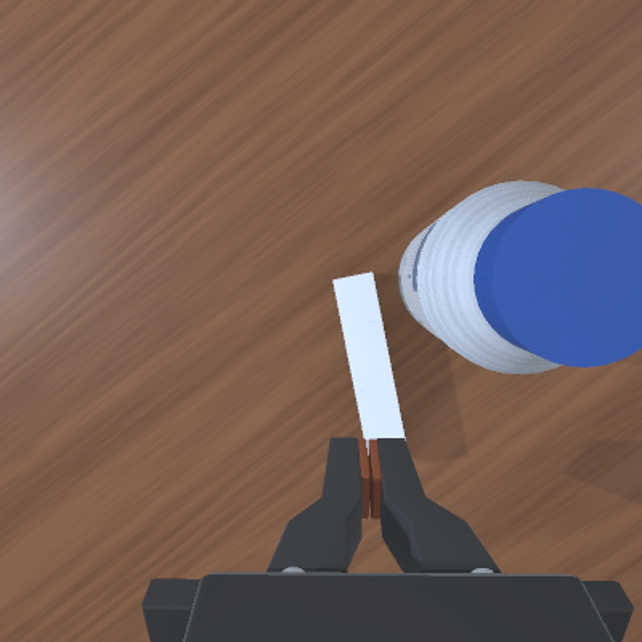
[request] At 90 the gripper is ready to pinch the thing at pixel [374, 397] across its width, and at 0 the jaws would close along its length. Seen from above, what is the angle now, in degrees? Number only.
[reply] 79
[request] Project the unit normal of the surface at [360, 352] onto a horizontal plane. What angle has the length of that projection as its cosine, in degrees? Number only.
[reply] 90
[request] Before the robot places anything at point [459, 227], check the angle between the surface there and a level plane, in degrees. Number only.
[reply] 64
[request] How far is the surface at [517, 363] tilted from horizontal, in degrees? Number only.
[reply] 64
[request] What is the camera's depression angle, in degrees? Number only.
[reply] 83
